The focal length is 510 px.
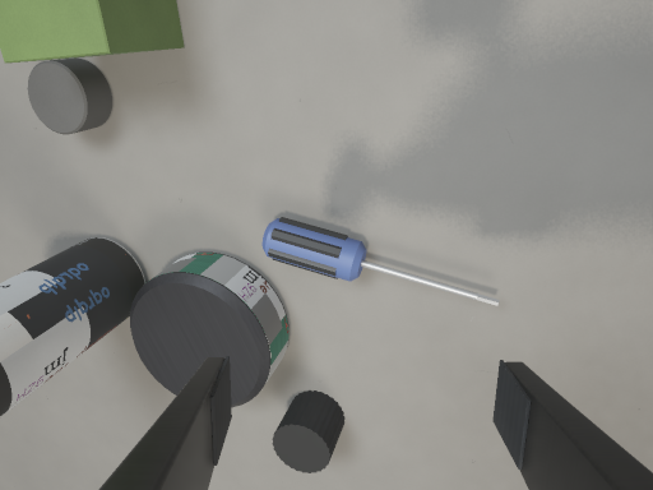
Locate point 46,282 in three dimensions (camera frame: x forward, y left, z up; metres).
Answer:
(0.255, 0.140, -0.019)

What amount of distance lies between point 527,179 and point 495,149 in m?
0.019

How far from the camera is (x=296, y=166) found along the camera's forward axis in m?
0.253

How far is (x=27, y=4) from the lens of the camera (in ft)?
0.662

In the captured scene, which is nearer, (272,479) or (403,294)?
(403,294)

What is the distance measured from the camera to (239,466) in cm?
35.0

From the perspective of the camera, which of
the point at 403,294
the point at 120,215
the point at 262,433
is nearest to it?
the point at 403,294

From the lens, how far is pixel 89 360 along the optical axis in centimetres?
35.6

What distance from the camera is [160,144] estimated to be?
0.892 feet

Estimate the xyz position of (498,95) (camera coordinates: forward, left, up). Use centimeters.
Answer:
(21.3, -7.1, 6.2)

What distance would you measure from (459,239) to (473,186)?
26mm

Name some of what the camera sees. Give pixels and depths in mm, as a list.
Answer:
- can [209,323]: 262 mm
- screwdriver [336,255]: 241 mm
- cap [309,431]: 277 mm
- cylinder [69,95]: 253 mm

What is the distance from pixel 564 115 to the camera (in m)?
0.208

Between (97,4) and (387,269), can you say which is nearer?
(97,4)

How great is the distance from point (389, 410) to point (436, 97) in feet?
0.571

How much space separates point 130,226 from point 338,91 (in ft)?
0.490

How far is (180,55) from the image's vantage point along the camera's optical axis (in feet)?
0.817

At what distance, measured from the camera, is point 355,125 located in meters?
0.236
